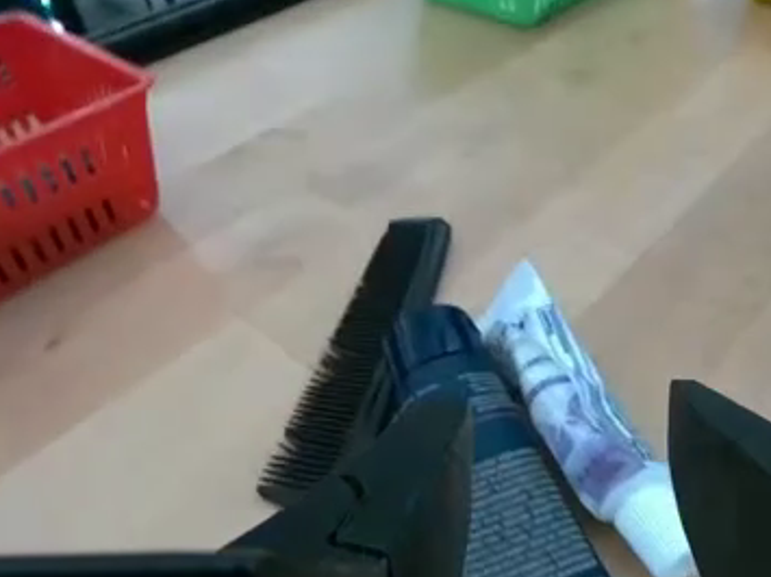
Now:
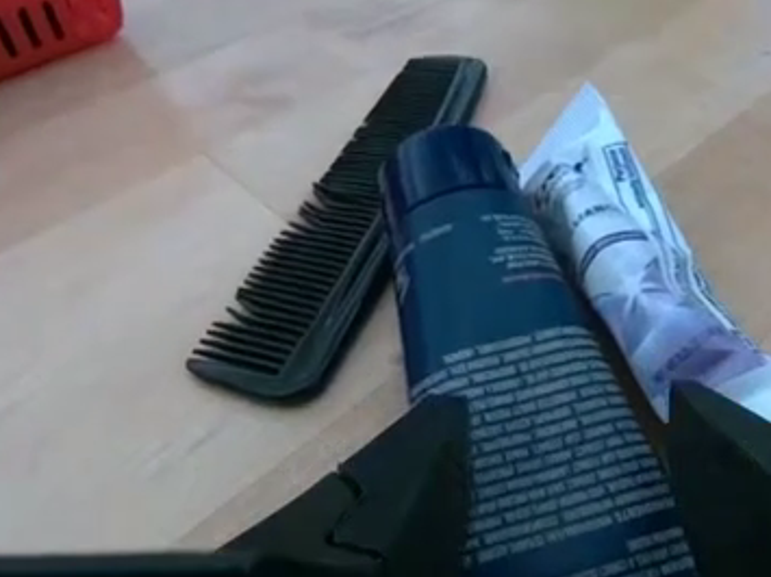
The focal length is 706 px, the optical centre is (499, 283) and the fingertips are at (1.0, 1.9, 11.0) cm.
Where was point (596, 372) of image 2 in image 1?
[541, 478]
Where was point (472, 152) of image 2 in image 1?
[447, 326]
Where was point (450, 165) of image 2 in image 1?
[433, 338]
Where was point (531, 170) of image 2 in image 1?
[488, 324]
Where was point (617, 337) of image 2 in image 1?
[554, 453]
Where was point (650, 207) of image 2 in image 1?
[572, 351]
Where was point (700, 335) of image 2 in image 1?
[604, 451]
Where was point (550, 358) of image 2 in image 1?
[510, 472]
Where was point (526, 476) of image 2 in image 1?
[499, 553]
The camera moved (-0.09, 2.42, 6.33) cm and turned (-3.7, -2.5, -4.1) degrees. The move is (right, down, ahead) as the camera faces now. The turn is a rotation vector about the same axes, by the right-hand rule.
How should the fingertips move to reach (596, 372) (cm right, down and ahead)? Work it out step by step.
Same point in image 1: (541, 478)
Lens distortion: small
Without the rotation = (541, 478) rotated by (3.7, 2.5, 4.1) degrees = (559, 434)
Disparity in y = 434 - 372 = 62 px
Pixels from centre = 434 - 283 = 151 px
Depth = (focal length × move down - pixels from centre × move ahead) / disparity = (706 × 2.42 - 151 × 6.33) / 62 = (1708.52 - 955.83) / 62 = 752.69 / 62 = 12.1 cm
Right of the camera = (x - centre x) × depth / focal length = (596 - 499) × 12.1 / 706 = 1.7 cm
Down from the camera = (y - centre y) × depth / focal length = (372 - 283) × 12.1 / 706 = 1.5 cm
From the fingertips = (right, down, depth) - fingertips = (1.7, 1.5, 12.1) - (1.0, 1.9, 11.0) = (0.7, -0.4, 1.1) cm
Would closing now pinch that exact spot? maybe
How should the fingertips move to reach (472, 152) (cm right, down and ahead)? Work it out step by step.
Same point in image 1: (447, 326)
Lens distortion: small
Without the rotation = (447, 326) rotated by (3.7, 2.5, 4.1) degrees = (477, 278)
Disparity in y = 278 - 152 = 126 px
Pixels from centre = 278 - 283 = -5 px
Depth = (focal length × move down - pixels from centre × move ahead) / disparity = (706 × 2.42 - (-5) × 6.33) / 126 = (1708.52 - (-31.65)) / 126 = 1740.17 / 126 = 13.8 cm
Right of the camera = (x - centre x) × depth / focal length = (472 - 499) × 13.8 / 706 = -0.5 cm
Down from the camera = (y - centre y) × depth / focal length = (152 - 283) × 13.8 / 706 = -2.6 cm
From the fingertips = (right, down, depth) - fingertips = (-0.5, -2.6, 13.8) - (1.0, 1.9, 11.0) = (-1.5, -4.5, 2.8) cm
Would closing now pinch that exact spot? no
